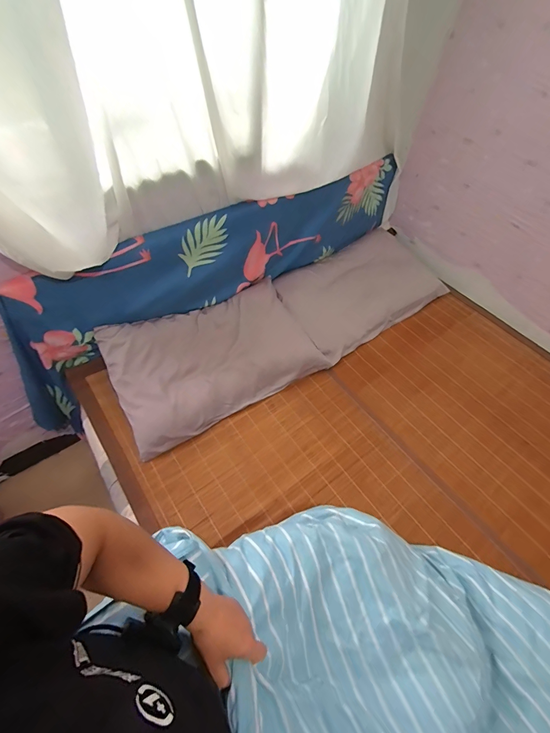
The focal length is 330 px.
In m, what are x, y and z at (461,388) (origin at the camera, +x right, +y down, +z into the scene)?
(0.647, 0.078, 1.142)

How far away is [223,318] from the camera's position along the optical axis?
1141 mm

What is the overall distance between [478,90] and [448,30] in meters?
0.198

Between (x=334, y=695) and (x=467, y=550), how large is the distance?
0.550 m

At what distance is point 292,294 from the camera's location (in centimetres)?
128.3

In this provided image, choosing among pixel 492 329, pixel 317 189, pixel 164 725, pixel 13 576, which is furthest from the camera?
pixel 492 329

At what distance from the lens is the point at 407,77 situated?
113.8 cm

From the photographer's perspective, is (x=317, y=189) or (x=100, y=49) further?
(x=317, y=189)

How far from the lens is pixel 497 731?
0.603 m

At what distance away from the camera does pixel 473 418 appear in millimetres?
1083

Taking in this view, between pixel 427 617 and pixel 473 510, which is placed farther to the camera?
pixel 473 510

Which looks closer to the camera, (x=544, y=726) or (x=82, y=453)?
(x=544, y=726)

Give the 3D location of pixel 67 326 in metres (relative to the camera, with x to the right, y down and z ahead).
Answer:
(-0.614, -0.118, 0.975)

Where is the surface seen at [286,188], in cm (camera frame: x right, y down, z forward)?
(3.8, -61.2, 112.8)

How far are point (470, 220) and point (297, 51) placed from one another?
872 millimetres

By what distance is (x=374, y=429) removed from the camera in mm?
1080

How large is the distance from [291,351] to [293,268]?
419 millimetres

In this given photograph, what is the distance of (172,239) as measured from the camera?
0.996 m

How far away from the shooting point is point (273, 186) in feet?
3.619

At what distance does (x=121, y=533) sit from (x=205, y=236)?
90.7 centimetres

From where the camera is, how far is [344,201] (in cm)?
130.7

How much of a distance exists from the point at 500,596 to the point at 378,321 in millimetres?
895

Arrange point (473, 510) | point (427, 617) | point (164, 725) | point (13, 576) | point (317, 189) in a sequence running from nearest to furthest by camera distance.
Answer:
point (164, 725), point (13, 576), point (427, 617), point (473, 510), point (317, 189)
